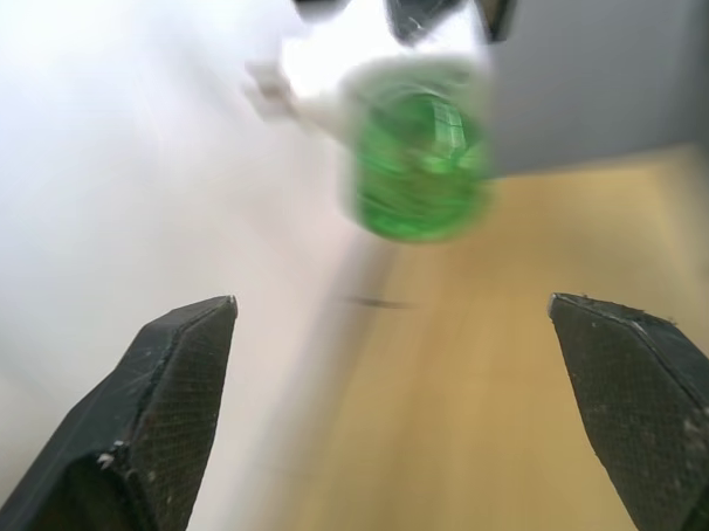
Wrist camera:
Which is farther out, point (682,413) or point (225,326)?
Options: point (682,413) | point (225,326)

point (225,326)

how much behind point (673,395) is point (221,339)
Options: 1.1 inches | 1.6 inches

1.1 inches

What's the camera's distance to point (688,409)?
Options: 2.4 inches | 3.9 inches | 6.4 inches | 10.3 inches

2.4 inches

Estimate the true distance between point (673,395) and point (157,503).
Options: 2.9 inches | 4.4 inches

2.9 inches

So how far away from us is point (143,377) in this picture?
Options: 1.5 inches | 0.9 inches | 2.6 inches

2.6 inches

